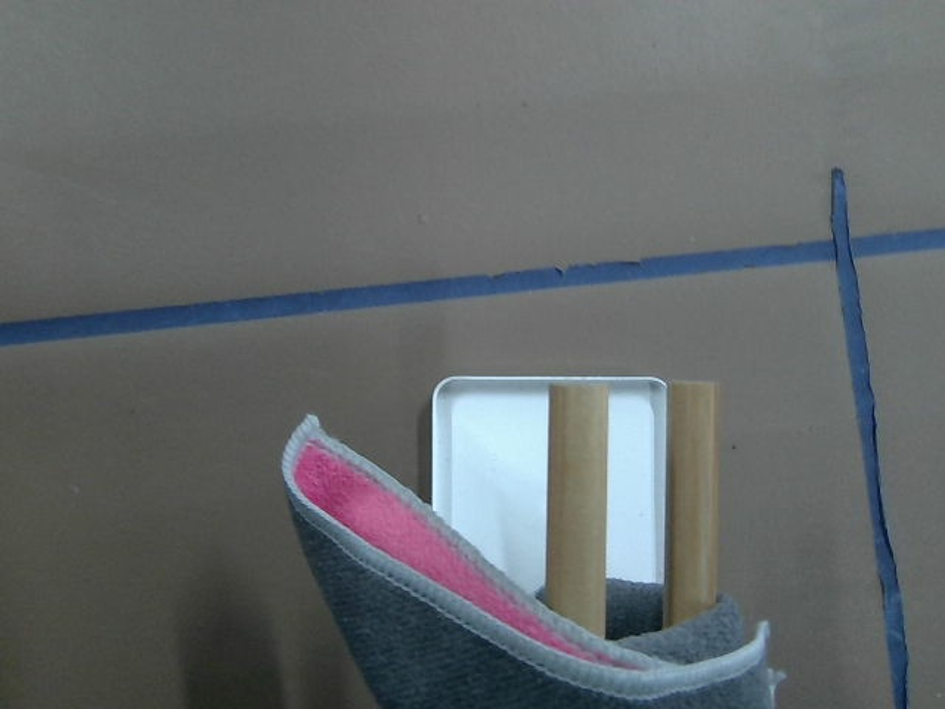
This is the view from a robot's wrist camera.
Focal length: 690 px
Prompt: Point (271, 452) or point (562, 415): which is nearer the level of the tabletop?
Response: point (271, 452)

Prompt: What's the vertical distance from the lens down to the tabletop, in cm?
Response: 31

